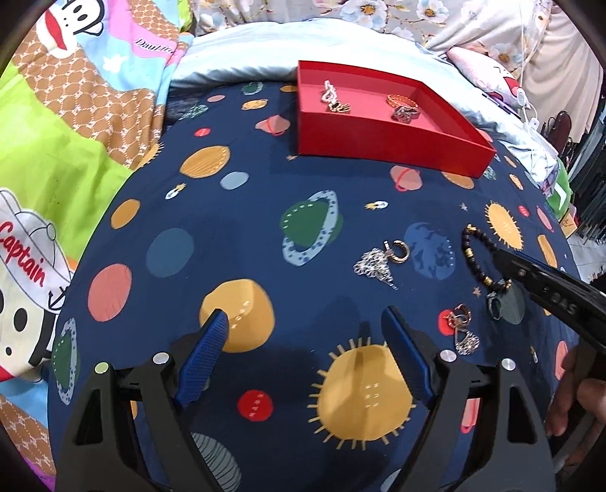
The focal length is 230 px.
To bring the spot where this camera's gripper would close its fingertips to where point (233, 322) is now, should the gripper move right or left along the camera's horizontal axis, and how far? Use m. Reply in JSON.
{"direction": "left", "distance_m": 0.041}

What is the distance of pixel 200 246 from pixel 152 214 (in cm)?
6.4

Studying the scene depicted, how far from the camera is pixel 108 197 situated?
21.3 cm

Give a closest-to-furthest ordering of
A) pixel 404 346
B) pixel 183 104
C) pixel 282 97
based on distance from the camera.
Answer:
pixel 404 346 < pixel 282 97 < pixel 183 104

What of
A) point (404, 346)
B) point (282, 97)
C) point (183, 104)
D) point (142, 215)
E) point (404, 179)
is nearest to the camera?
point (404, 346)

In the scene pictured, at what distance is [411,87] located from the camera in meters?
0.331

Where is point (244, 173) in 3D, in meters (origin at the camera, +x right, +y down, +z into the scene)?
(-0.053, -0.065, 0.199)

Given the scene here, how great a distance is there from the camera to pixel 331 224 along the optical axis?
174 millimetres

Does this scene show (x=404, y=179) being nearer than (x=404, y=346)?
No

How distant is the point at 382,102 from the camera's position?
1.063ft

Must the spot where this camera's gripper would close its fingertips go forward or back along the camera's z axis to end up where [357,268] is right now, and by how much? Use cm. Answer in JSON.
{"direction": "forward", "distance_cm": 2.5}

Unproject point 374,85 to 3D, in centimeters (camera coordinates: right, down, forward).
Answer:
(13.0, -29.1, 33.6)

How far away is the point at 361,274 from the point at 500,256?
0.435 feet

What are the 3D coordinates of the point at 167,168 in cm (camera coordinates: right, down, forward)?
(-14.0, -8.1, 20.2)

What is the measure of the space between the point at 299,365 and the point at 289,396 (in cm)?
2.0

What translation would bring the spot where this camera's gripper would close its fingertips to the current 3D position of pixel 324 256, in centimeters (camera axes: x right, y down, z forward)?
(1.5, -2.8, 2.8)

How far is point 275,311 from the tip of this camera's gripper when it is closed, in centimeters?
1.8

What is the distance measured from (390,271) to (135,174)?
0.875 feet

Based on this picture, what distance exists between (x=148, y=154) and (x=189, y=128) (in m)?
0.065

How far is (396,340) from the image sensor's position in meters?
0.094

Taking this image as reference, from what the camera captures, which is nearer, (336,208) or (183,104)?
(336,208)

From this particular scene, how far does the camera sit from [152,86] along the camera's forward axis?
26.1 cm

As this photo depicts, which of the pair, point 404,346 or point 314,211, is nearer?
point 404,346

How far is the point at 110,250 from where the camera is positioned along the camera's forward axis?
0.147m

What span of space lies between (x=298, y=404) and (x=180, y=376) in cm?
7.3

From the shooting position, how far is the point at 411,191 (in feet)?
0.658

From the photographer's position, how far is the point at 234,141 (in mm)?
228
